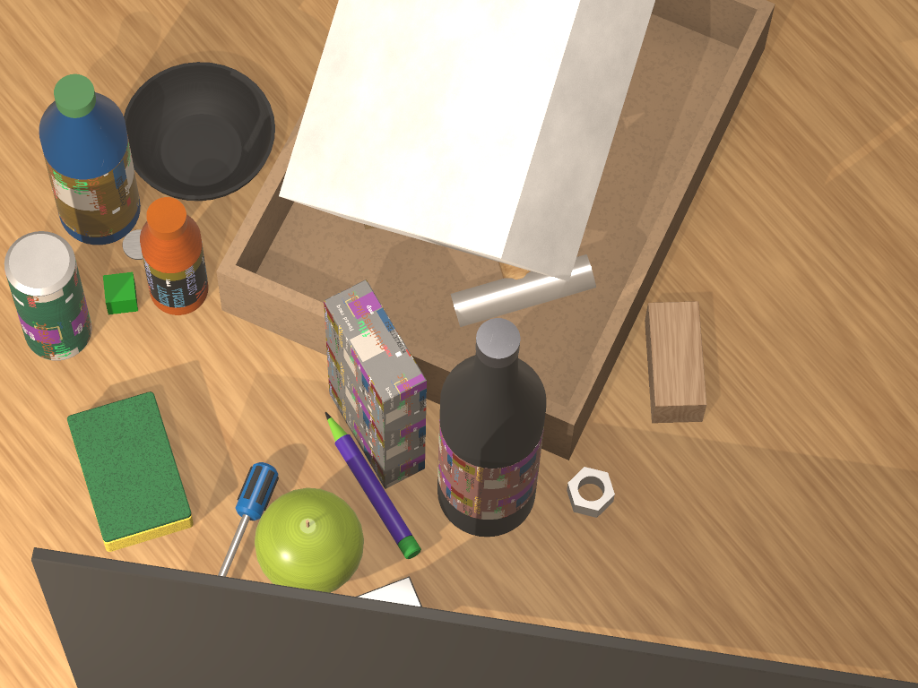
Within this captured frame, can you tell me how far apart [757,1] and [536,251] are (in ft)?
1.187

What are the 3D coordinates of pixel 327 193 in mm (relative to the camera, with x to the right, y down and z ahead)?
(-99, -114, 2224)

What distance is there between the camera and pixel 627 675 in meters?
1.738

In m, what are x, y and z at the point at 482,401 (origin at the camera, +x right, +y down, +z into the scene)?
(0.017, 0.040, 2.054)

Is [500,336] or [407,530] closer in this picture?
[500,336]

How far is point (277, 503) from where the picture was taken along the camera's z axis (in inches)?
86.55

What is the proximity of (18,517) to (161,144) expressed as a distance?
33.3 centimetres

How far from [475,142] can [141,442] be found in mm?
357

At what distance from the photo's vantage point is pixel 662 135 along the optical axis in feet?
7.841

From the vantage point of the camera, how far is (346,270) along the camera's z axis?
2.338 metres

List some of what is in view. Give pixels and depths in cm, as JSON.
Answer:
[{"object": "bottle", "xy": [89, 163], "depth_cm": 221.7}, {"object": "bowl", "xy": [199, 131], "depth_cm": 238.3}]

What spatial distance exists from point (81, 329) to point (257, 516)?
0.662 feet

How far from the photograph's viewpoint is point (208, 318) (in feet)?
7.622

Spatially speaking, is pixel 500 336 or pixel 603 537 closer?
pixel 500 336

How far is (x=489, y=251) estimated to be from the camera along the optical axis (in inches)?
82.96

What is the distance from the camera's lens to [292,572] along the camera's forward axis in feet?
7.147

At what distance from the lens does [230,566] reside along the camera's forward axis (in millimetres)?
2243

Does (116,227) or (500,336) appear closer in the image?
(500,336)
